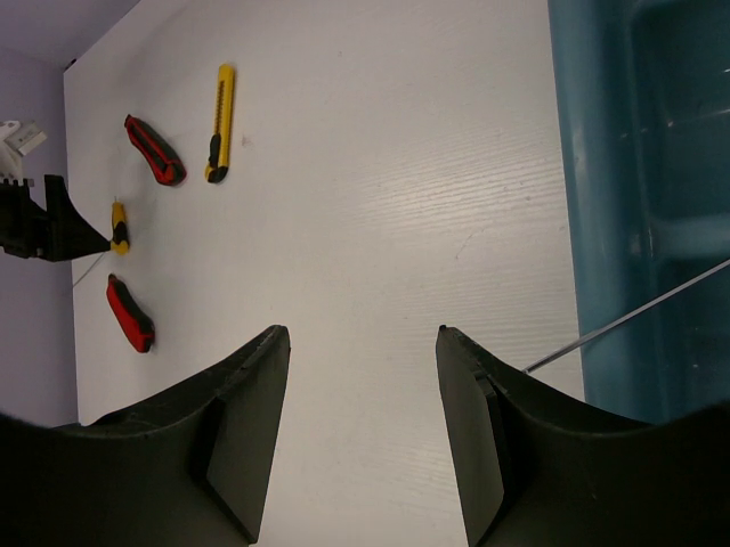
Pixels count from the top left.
Question: Kindly provide the distance between the spot at (329,211) and the spot at (343,423). Report lengths in mm. Digits only.
Answer: 185

Question: What distance separates the spot at (366,294) from the camera? Report lengths in mm. Digits only.
Answer: 373

Question: How far would I have to move to get from the spot at (366,294) to the spot at (148,112) in a straight line? Report lengths in mm. Digits only.
Answer: 431

Question: Give me the range from the camera to the spot at (343,423). Report lengths in mm. Digits only.
Answer: 387

Question: how far the spot at (548,433) from the spot at (494,331)
Report lengths in mm. Digits only.
Answer: 257

Question: Which is nearer to us in this shot, the spot at (548,433) or the spot at (494,331)?
Answer: spot at (548,433)

Question: the spot at (329,211) vs the spot at (148,112), which is further away
Answer: spot at (148,112)

Question: Checking: how far is the spot at (373,508) from my camera right now? Report lengths in mm. Digits only.
Answer: 368

